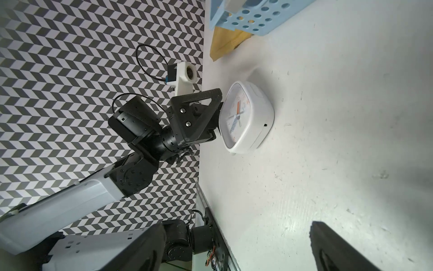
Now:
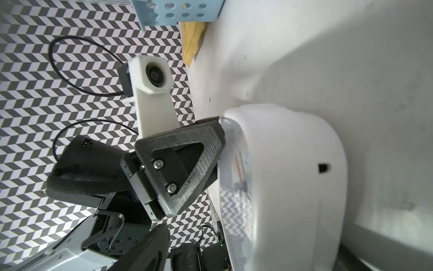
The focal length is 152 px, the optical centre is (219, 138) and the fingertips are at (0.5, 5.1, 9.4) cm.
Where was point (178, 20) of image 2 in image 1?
[237, 28]
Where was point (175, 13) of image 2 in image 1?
[239, 23]
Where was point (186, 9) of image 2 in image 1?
[249, 23]
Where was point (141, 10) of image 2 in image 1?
[219, 15]
